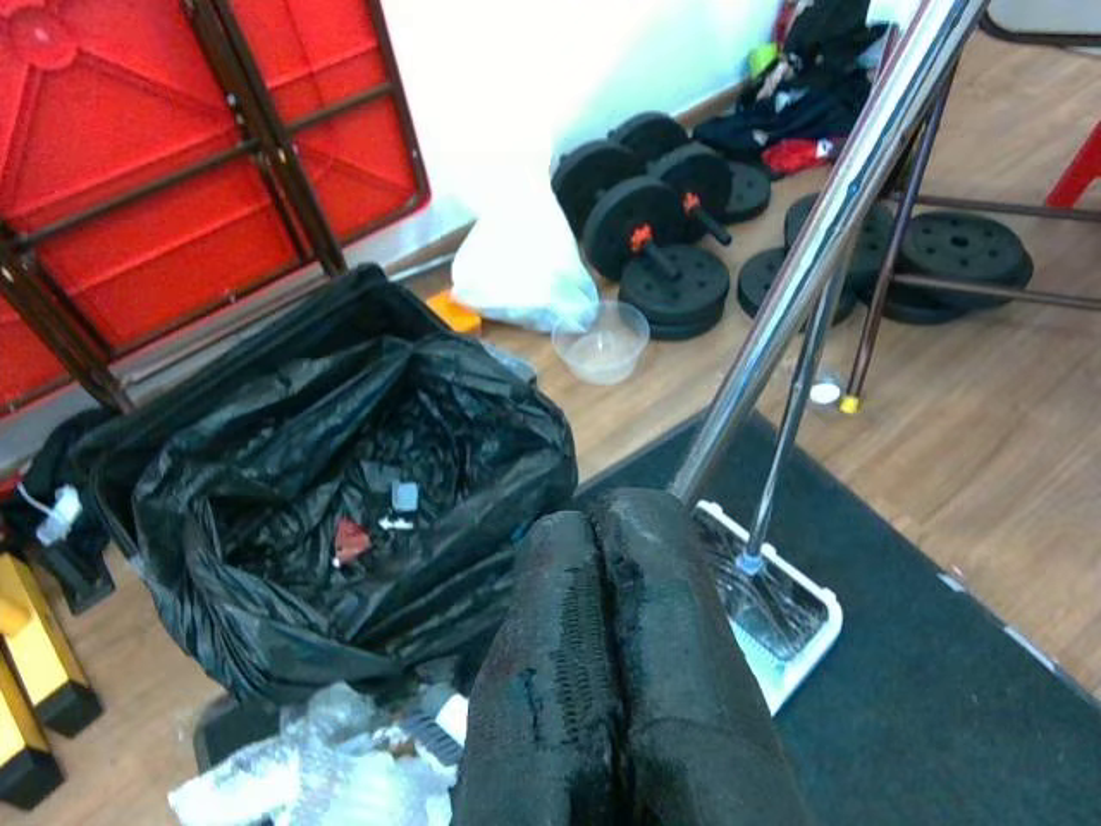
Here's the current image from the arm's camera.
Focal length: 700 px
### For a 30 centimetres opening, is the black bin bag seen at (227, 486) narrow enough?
No

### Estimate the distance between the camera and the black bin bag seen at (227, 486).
Estimated at 82.0 centimetres.

